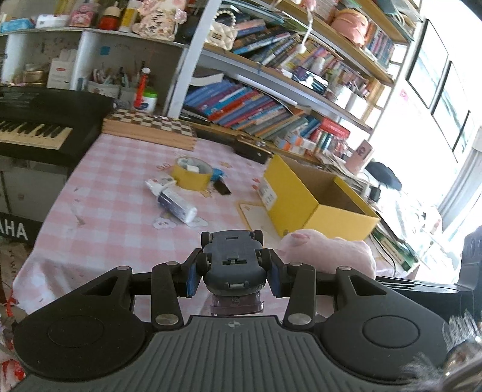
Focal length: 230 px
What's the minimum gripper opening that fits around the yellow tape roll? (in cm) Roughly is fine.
About 8 cm.

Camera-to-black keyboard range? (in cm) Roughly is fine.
Around 43 cm.

